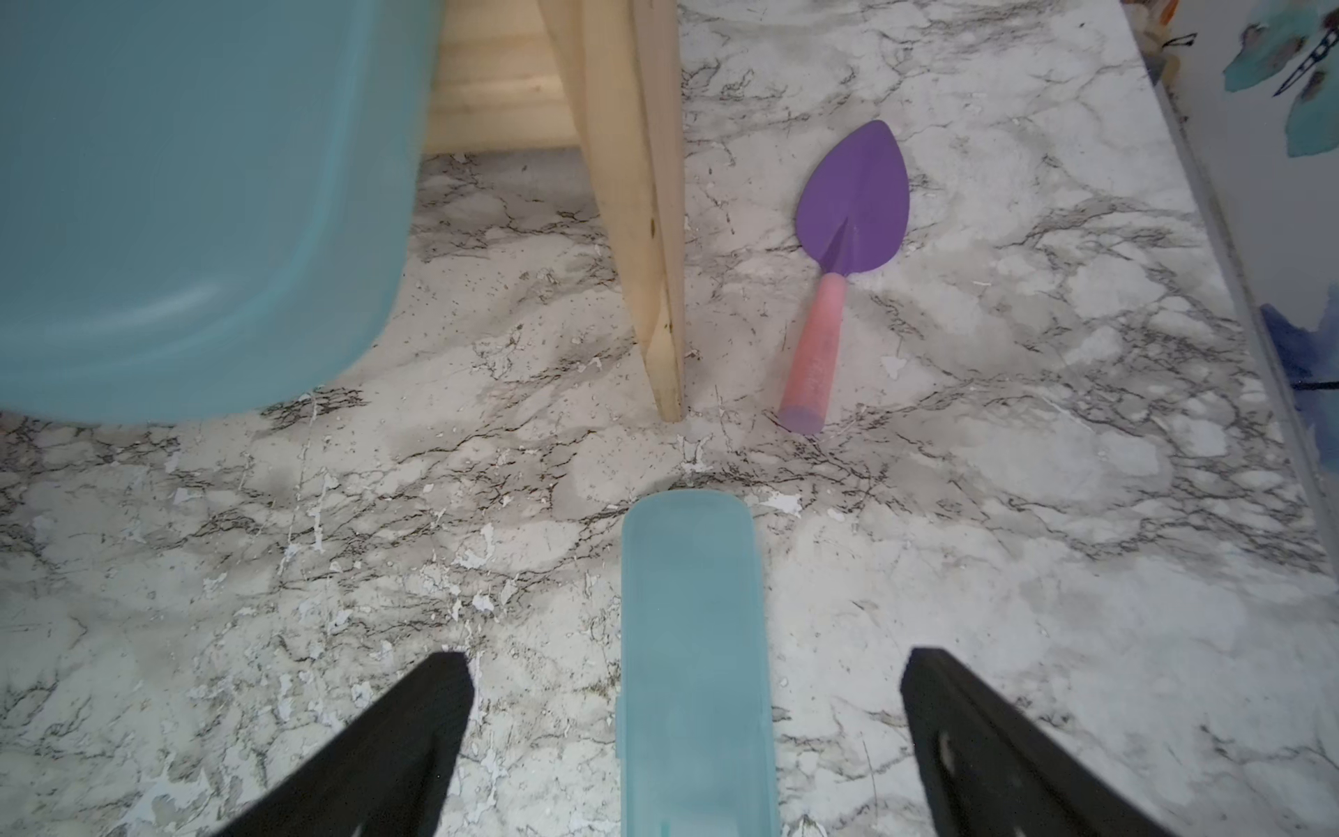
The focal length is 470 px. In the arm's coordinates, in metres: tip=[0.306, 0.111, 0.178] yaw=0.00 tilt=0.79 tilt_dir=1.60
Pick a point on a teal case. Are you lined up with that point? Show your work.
Teal case: at (693, 653)
Spot straight below the gripper: (685, 624)
Gap right in the image ≈ 0.005 m
Gap up in the image ≈ -0.013 m
Image right, in the arm's axes = (cos(yaw), sin(yaw)) = (cos(0.00), sin(0.00)) = (1.000, 0.000)
Image up, in the arm's axes = (-sin(yaw), cos(yaw)) = (0.000, 1.000)
Move = gap right · image right + gap up · image up = 0.005 · (1.000, 0.000) + (-0.013) · (0.000, 1.000) = (0.005, -0.013) m
Target = tip + move = (0.306, 0.111) + (0.005, -0.013) = (0.311, 0.098) m
Length of the move = √(0.005² + (-0.013)²) = 0.014 m
Lined up (within 0.02 m)? 0.014 < 0.02, so yes
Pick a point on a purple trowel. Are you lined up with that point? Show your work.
Purple trowel: at (856, 202)
Spot straight below the gripper: (685, 624)
Gap right in the image ≈ 0.117 m
Gap up in the image ≈ 0.249 m
Image right, in the arm's axes = (cos(yaw), sin(yaw)) = (cos(0.00), sin(0.00)) = (1.000, 0.000)
Image up, in the arm's axes = (-sin(yaw), cos(yaw)) = (0.000, 1.000)
Move = gap right · image right + gap up · image up = 0.117 · (1.000, 0.000) + 0.249 · (0.000, 1.000) = (0.117, 0.249) m
Target = tip + move = (0.306, 0.111) + (0.117, 0.249) = (0.423, 0.360) m
Length of the move = √(0.117² + 0.249²) = 0.275 m
Lined up (within 0.02 m)? 0.275 ≥ 0.02, so no
